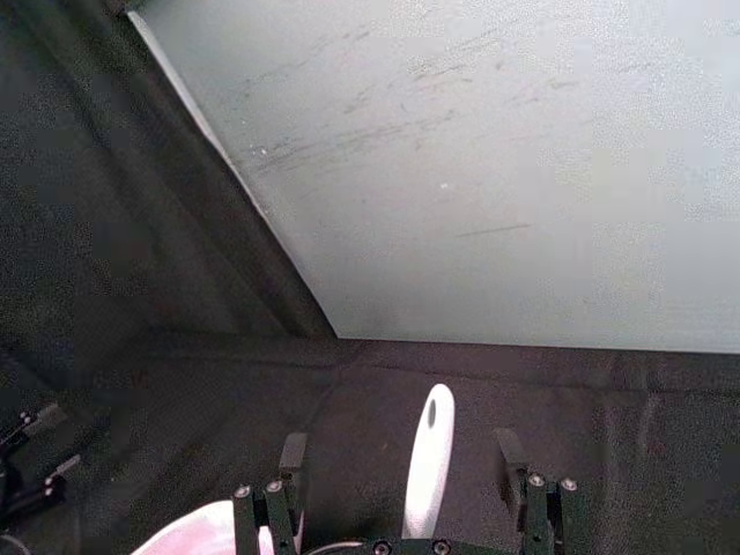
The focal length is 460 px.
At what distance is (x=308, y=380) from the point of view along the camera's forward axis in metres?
0.504

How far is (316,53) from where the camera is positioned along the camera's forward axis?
26.33 inches

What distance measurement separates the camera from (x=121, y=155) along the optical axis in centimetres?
82.1

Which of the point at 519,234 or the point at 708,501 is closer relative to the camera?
the point at 708,501

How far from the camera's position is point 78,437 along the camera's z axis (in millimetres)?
649

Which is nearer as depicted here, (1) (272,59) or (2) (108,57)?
(1) (272,59)

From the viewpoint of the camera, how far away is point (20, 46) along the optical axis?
28.34 inches

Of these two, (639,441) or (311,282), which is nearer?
(639,441)

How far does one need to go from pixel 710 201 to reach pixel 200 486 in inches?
25.92

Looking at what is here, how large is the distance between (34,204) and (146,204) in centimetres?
17.4

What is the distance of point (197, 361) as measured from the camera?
0.670 m

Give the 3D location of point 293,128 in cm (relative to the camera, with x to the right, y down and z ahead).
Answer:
(-13.0, -25.7, 78.0)

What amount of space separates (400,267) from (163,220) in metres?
0.470

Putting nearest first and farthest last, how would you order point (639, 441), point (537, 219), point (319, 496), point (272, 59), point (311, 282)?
point (639, 441)
point (319, 496)
point (537, 219)
point (272, 59)
point (311, 282)

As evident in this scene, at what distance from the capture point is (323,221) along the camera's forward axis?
2.914 feet

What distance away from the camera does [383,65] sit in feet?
2.073

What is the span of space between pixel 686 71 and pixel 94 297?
96.6cm

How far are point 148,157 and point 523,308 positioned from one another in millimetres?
731

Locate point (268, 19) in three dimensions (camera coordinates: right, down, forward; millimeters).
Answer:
(-149, -384, 669)

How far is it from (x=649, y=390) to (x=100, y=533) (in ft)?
1.705

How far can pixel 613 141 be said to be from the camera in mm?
554

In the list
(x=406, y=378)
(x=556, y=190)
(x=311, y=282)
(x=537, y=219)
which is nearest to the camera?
(x=406, y=378)

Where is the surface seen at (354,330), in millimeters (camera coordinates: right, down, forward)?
(-35, 121, 1067)
